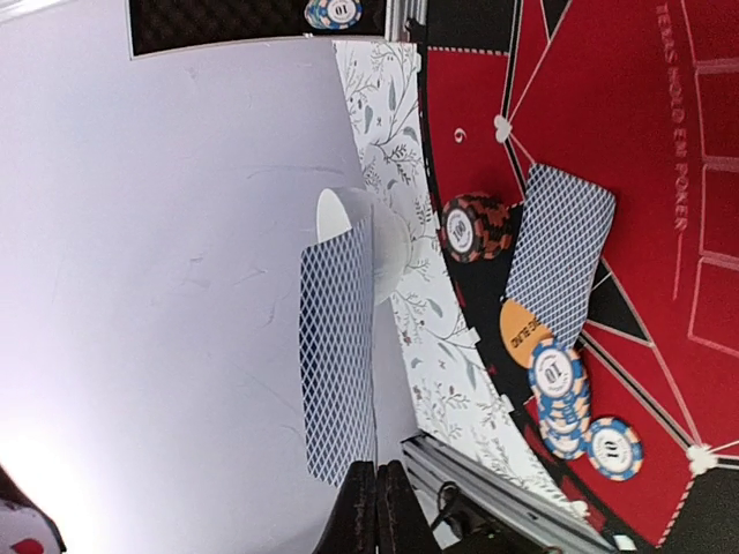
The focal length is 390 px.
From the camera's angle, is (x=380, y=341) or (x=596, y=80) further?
(x=380, y=341)

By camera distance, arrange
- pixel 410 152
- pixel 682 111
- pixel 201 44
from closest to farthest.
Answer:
pixel 682 111, pixel 410 152, pixel 201 44

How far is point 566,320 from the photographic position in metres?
0.191

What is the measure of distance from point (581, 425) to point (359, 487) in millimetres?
171

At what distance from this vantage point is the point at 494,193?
0.770 ft

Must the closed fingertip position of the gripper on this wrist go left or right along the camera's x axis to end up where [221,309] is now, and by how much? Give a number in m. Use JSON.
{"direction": "left", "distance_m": 0.176}

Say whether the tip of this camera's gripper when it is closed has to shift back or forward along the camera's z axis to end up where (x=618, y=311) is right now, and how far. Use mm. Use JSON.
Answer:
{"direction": "forward", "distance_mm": 72}

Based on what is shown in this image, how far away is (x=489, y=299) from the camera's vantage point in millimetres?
263

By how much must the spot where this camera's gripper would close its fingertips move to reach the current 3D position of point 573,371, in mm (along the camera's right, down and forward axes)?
(107, -1, 94)

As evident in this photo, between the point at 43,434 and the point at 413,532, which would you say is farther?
the point at 43,434

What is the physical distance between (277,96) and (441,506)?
0.534 metres

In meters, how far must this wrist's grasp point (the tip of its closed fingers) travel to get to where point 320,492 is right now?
0.441

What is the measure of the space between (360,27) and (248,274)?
0.968ft

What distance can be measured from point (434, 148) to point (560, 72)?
13.0 centimetres

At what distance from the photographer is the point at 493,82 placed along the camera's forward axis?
20.8 centimetres

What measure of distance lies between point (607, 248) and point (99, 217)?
19.20 inches

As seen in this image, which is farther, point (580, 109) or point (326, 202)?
point (326, 202)

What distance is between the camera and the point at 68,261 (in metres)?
0.368

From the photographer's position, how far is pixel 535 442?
239mm

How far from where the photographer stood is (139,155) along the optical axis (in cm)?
40.4

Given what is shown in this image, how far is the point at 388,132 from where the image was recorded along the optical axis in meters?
0.352

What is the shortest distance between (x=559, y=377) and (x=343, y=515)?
170 millimetres

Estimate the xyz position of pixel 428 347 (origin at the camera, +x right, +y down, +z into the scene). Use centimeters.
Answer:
(5.5, 7.1, 37.2)

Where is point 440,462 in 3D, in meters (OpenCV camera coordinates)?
(0.079, 0.216, 0.413)

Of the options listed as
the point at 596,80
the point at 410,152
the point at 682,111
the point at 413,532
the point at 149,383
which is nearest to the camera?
the point at 413,532

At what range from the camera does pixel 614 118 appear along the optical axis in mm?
143

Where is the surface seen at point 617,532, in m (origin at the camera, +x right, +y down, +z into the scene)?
(0.149, 0.157, 0.171)
